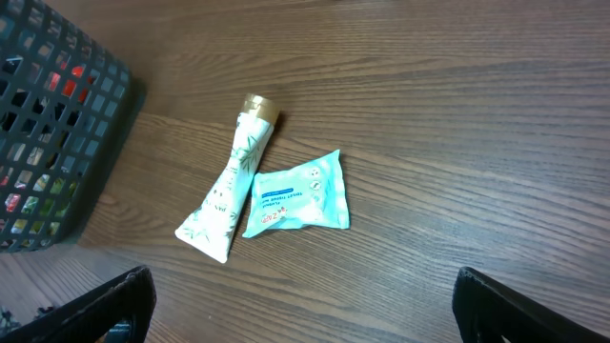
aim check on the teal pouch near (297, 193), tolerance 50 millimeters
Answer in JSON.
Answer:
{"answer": false}
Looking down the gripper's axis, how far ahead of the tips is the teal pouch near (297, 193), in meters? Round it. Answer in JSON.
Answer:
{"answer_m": 0.23}
